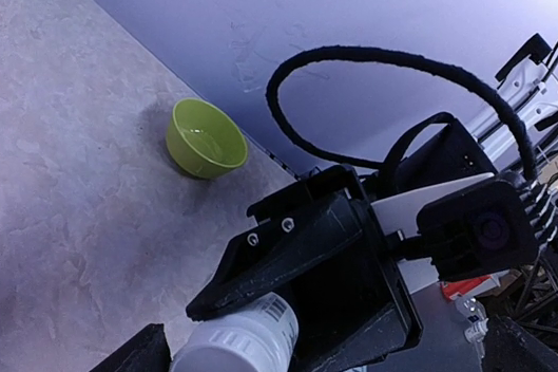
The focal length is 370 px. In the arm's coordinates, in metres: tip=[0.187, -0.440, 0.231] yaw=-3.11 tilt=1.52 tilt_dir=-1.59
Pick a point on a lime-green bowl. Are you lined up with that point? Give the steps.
Lime-green bowl: pixel (193, 124)
Going straight down, the gripper lands: below the picture
Error right in the picture ≈ -0.054 m
Error up in the picture ≈ 0.379 m
Picture right, in the arm's axes = (cos(yaw), sin(yaw)) = (cos(-3.11), sin(-3.11)) = (-1.000, -0.032)
Picture up, in the arm's axes = (-sin(yaw), cos(yaw)) = (0.032, -1.000)
Move = error right * picture right + error up * picture up = -0.054 * (-1.000, -0.032) + 0.379 * (0.032, -1.000) = (0.066, -0.377) m
Target = tip + move = (0.187, -0.440) + (0.066, -0.377) = (0.253, -0.817) m
Length of the move = sqrt(0.066^2 + (-0.377)^2) = 0.383 m
Lined up (within 0.02 m)? 0.383 >= 0.02, so no
